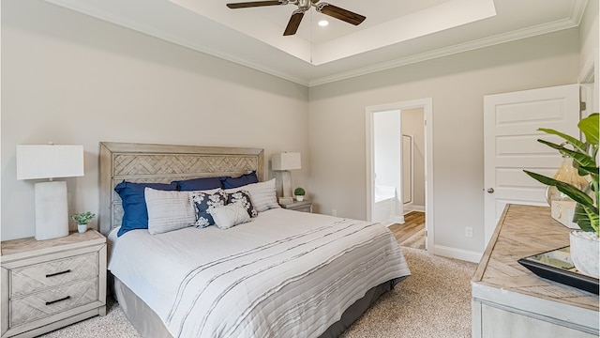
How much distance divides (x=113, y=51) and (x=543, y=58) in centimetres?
455

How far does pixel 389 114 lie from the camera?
5902 mm

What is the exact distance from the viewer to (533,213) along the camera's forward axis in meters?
1.85

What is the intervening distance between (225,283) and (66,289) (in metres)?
1.57

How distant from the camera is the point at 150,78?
3.05 meters

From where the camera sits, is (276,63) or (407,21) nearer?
(407,21)

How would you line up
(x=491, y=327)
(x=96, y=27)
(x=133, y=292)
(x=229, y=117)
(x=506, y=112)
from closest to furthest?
1. (x=491, y=327)
2. (x=133, y=292)
3. (x=96, y=27)
4. (x=506, y=112)
5. (x=229, y=117)

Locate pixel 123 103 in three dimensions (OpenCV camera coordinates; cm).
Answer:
(-182, -67, 285)

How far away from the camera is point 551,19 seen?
287 centimetres

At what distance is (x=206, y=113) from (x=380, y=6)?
96.6 inches

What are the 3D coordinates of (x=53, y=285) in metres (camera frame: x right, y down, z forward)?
(-1.84, 0.87, 2.07)

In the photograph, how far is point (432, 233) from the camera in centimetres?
379

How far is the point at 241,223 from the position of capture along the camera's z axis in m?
2.73

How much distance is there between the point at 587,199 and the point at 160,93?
137 inches

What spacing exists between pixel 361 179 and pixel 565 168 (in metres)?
3.01

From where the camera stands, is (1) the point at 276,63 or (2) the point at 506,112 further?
(1) the point at 276,63

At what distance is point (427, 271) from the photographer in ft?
10.4

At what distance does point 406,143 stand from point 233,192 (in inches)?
201

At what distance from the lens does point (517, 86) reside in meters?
3.18

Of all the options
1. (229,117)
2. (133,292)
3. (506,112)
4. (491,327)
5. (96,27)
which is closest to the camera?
(491,327)

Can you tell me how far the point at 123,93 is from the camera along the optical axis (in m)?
2.85

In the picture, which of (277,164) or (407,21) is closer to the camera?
(407,21)

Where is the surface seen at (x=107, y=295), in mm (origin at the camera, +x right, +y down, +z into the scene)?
(-1813, 1186, 2602)
